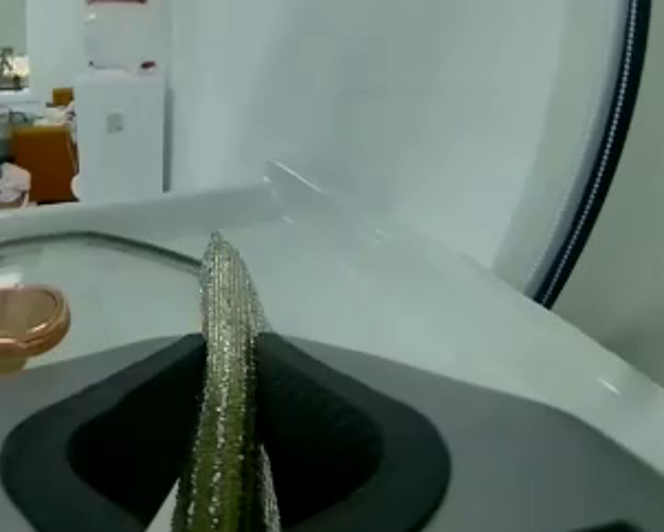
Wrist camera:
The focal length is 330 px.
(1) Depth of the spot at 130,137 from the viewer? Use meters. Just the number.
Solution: 0.841
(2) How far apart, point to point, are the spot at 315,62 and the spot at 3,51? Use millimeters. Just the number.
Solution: 4246
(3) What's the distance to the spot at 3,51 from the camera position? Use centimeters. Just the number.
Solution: 190.0
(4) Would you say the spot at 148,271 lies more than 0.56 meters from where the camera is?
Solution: no
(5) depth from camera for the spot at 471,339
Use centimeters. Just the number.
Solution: 24.0
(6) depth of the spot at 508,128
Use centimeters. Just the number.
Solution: 21.2
